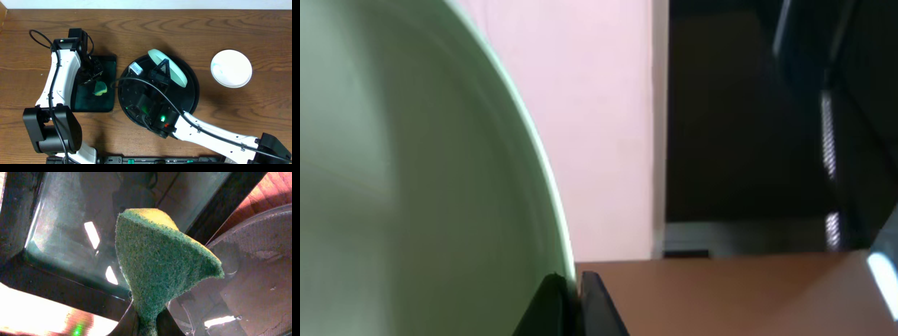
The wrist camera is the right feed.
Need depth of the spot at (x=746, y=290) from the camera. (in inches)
36.6 in.
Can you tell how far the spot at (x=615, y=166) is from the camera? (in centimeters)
76.8 cm.
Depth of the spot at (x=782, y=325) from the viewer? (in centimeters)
87.6 cm.
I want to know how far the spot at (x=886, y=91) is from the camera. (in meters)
0.772 m.
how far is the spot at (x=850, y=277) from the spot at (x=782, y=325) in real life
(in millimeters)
189 mm.
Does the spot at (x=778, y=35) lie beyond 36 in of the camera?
No.
